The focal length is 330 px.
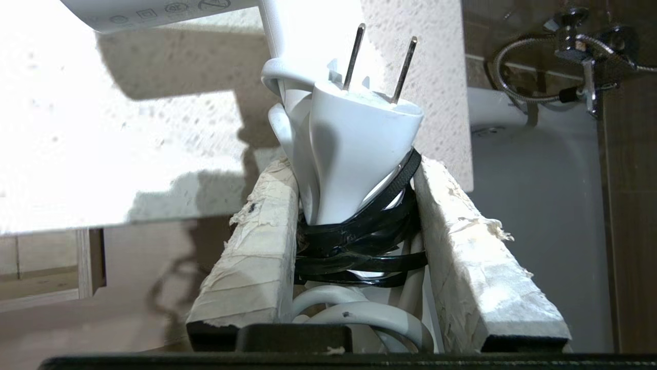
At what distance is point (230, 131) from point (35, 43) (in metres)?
0.096

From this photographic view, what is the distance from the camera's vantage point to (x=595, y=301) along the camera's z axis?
0.881 m

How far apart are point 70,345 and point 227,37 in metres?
0.694

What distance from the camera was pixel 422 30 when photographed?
0.279 m

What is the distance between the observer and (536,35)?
0.594m

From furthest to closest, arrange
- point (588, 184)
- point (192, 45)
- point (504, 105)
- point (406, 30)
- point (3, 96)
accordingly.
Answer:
point (588, 184), point (504, 105), point (406, 30), point (192, 45), point (3, 96)

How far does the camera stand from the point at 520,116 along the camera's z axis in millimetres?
733

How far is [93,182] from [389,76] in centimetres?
20.9

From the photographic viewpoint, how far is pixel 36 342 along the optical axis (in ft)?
1.878

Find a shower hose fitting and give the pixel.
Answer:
(575, 30)

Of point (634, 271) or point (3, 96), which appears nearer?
point (3, 96)

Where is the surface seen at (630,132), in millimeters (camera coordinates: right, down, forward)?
(833, -147, 909)

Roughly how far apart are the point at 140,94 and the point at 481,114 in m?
0.650

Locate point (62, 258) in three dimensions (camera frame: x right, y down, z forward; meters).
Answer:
(-0.469, 0.126, 0.570)

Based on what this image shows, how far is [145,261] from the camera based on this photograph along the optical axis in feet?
2.160

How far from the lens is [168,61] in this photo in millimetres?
180

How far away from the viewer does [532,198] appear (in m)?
0.937

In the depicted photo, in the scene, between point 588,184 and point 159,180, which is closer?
point 159,180
